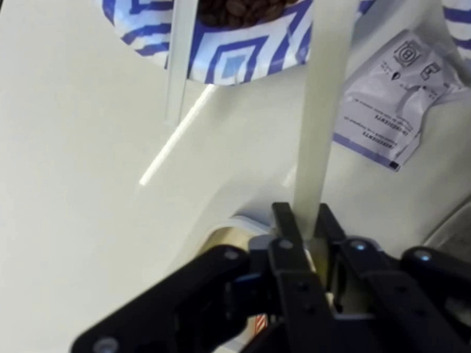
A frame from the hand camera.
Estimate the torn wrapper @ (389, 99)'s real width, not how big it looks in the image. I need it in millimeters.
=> 71mm.
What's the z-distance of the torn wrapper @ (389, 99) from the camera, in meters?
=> 0.220m.
